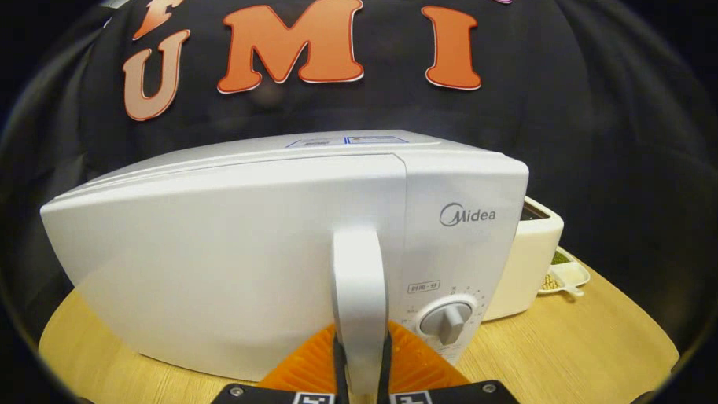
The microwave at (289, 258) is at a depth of 4.5 inches.
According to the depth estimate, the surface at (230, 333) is 5.3 inches from the camera.
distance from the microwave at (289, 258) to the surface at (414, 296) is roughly 2.8 inches
